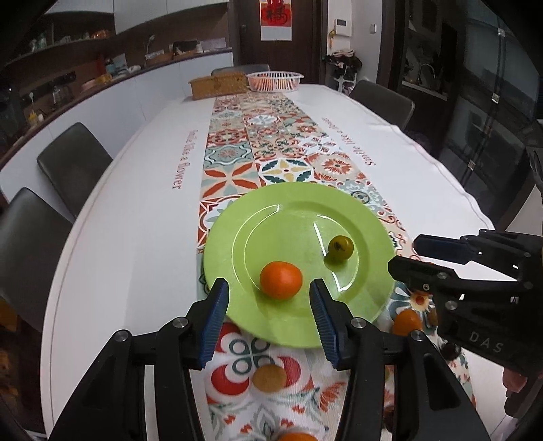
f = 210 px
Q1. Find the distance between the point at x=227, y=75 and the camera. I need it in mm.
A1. 728 mm

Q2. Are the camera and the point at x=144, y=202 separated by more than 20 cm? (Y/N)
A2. Y

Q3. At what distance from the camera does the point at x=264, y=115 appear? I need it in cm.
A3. 55.5 cm

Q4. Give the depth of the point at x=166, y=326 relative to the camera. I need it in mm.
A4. 72 mm

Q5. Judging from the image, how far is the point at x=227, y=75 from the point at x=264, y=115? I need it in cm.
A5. 42.3 cm

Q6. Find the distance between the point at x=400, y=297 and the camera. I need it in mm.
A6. 198 mm

